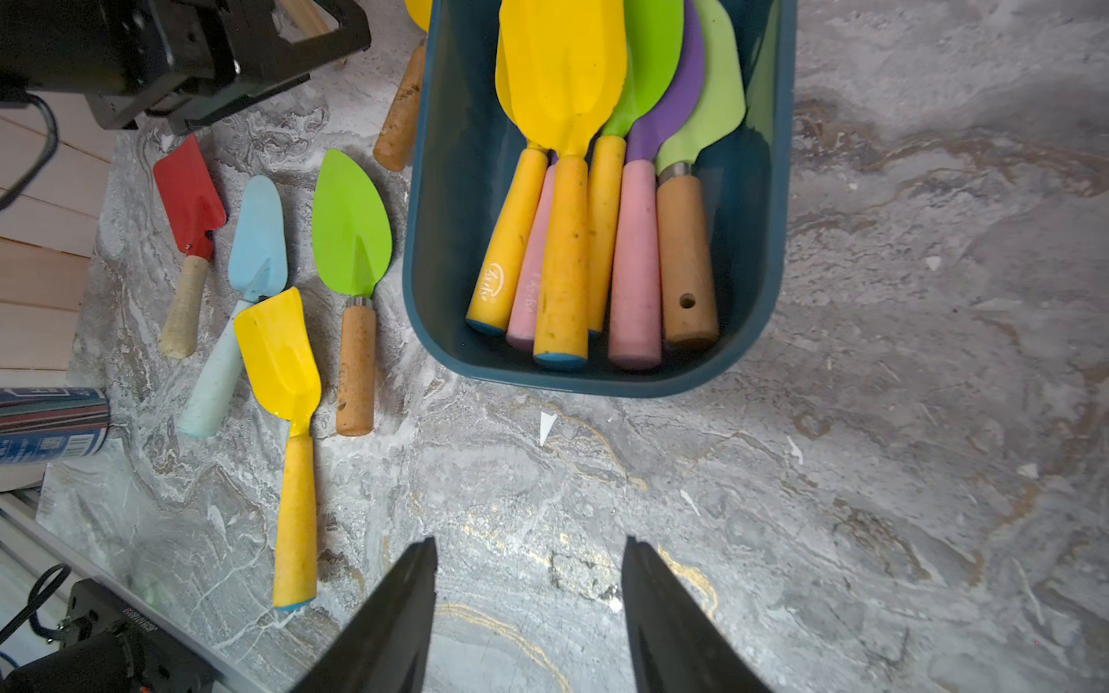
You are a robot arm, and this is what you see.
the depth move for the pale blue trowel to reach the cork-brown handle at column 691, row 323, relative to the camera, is closer
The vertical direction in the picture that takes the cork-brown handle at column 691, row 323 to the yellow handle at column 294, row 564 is down.
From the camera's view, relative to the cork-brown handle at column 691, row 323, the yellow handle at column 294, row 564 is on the left.
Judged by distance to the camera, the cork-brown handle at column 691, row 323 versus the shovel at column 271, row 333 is closer.
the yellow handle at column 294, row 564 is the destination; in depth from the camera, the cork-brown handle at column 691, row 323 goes farther
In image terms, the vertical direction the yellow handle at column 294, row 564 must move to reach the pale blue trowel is up.
